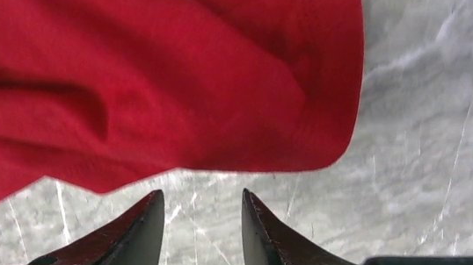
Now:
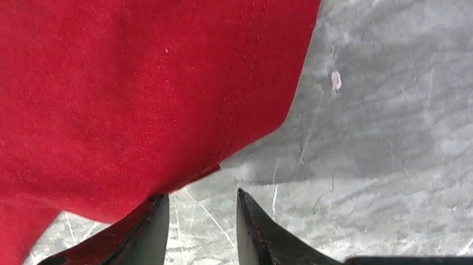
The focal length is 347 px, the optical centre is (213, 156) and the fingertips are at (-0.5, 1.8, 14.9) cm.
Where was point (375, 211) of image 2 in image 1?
[345, 253]
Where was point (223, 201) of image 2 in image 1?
[231, 242]
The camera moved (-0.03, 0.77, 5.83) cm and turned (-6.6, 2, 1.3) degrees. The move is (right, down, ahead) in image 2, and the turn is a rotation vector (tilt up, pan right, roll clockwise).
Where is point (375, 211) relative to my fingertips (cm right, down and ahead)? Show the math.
In image 1: (345, 253)
Lens distortion: small
Corrected for the turn = (345, 253) rotated by (6.6, -2, -1.3) degrees = (330, 207)
Shift in x = 330 - 375 = -45 px
Pixels from centre = 330 - 213 = 117 px
Depth = (focal length * move right - pixels from centre * move ahead) / shift = (347 * (-0.03) - 117 * 5.83) / (-45) = (-10.41 - 682.11) / (-45) = -692.52 / (-45) = 15.4 cm
Right of the camera = (x - centre x) * depth / focal length = (375 - 213) * 15.4 / 347 = 7.2 cm
Down from the camera = (y - centre y) * depth / focal length = (211 - 156) * 15.4 / 347 = 2.4 cm
Offset = (right, down, depth) - fingertips = (7.2, 2.4, 15.4) - (-0.5, 1.8, 14.9) = (7.7, 0.6, 0.5) cm
Would the fingertips close on that exact spot? no
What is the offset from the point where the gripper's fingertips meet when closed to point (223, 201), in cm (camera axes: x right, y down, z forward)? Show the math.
In image 1: (231, 242)
Lens distortion: small
Corrected for the turn = (231, 242) rotated by (6.6, -2, -1.3) degrees = (220, 200)
Shift in x = 220 - 223 = -3 px, too small to triangulate
Depth by eye: about 16.7 cm
Right of the camera = (x - centre x) * depth / focal length = (223 - 213) * 16.7 / 347 = 0.5 cm
Down from the camera = (y - centre y) * depth / focal length = (201 - 156) * 16.7 / 347 = 2.2 cm
Offset = (right, down, depth) - fingertips = (0.5, 2.2, 16.7) - (-0.5, 1.8, 14.9) = (1.0, 0.4, 1.8) cm
Would the fingertips close on that exact spot? maybe
